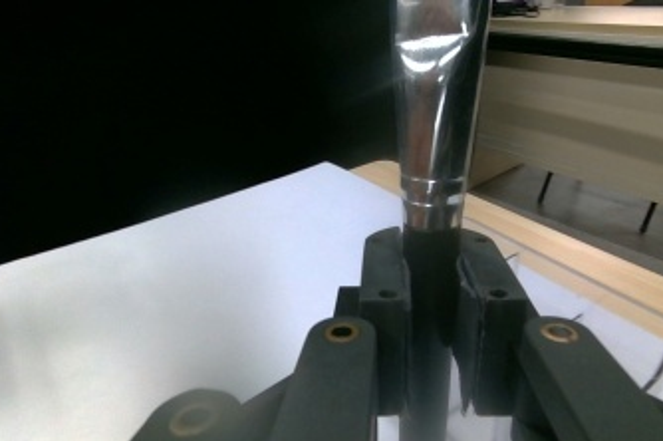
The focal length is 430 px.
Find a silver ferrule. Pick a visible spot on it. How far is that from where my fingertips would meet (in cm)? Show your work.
Where the fingertips would meet: at (421, 269), depth ≈ 11.2 cm
Silver ferrule: at (439, 26), depth ≈ 7.0 cm
Ahead = object depth - fingertip depth = 7.0 - 11.2 = -4.2 cm
Right of the fingertips ≈ 0.0 cm
Down from the fingertips ≈ -4.3 cm
Distance = √(ahead² + right² + down²) = √((-4.2)² + 0.0² + (-4.3)²) = 6.0 cm
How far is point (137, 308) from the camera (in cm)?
35.3
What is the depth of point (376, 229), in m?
0.440
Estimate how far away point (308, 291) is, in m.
0.363
